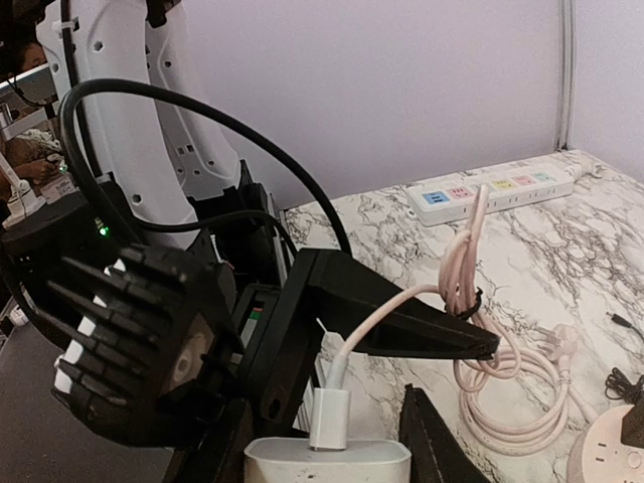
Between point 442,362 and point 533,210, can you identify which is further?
point 533,210

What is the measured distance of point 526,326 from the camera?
0.308 meters

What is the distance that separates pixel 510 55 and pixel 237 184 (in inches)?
25.49

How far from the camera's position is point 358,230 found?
509 millimetres

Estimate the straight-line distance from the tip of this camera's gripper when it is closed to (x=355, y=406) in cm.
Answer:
21.3

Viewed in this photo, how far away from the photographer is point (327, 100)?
1.934ft

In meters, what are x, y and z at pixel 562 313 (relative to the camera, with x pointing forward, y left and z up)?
(0.307, -0.272, -0.082)

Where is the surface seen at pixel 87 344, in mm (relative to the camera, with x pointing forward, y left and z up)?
(42, 33, -15)

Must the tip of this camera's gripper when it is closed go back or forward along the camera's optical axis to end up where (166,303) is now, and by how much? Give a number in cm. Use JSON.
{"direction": "back", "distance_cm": 4.5}

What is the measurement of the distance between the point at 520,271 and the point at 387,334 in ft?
1.051

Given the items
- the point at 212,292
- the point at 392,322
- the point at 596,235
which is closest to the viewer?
the point at 212,292

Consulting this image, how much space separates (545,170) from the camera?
511 mm

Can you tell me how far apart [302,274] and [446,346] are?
0.220 feet

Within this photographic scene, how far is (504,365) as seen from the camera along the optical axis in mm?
274

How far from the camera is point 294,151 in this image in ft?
2.058

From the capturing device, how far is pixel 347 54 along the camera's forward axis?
55.2 cm

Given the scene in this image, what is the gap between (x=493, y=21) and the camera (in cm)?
54.6

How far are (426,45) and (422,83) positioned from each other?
74 millimetres

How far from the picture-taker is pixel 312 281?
132 mm

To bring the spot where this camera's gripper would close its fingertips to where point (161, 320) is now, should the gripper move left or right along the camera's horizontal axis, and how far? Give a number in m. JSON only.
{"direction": "left", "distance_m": 0.024}

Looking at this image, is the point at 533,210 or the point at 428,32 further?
the point at 428,32

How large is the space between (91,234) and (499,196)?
20.21 inches

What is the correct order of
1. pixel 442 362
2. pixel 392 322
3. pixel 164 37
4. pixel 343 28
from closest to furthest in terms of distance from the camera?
1. pixel 392 322
2. pixel 164 37
3. pixel 442 362
4. pixel 343 28

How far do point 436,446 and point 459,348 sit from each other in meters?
0.072

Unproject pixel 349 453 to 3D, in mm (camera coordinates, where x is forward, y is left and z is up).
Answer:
(71, -8, -51)

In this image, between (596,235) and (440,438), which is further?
(596,235)

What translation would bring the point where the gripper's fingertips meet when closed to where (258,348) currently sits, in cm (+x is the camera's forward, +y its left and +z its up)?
(2.4, 2.1, 1.3)
